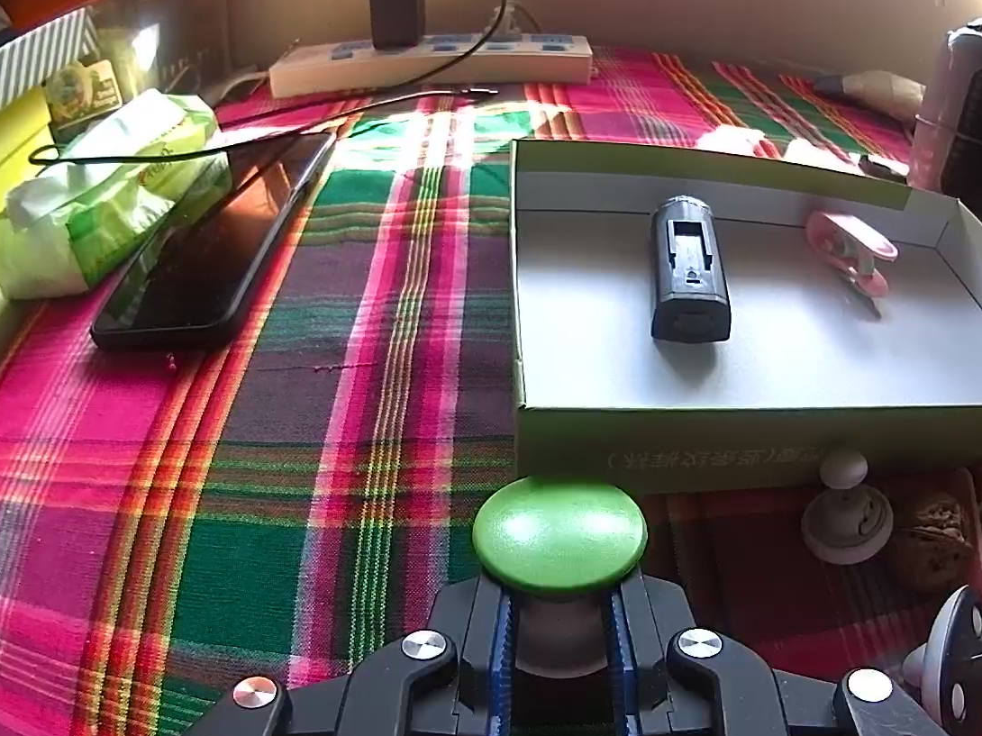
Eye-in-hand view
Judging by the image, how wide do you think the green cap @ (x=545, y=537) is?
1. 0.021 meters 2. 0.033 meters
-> 2. 0.033 meters
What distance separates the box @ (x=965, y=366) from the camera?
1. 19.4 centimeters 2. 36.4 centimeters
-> 1. 19.4 centimeters
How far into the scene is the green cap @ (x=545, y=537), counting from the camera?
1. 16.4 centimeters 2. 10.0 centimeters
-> 2. 10.0 centimeters
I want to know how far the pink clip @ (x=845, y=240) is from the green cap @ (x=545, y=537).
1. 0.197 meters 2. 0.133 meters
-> 1. 0.197 meters
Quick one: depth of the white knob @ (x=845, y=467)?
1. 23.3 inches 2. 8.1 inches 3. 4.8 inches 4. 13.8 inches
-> 3. 4.8 inches
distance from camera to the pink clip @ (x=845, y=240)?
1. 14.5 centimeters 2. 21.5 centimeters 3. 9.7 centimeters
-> 2. 21.5 centimeters
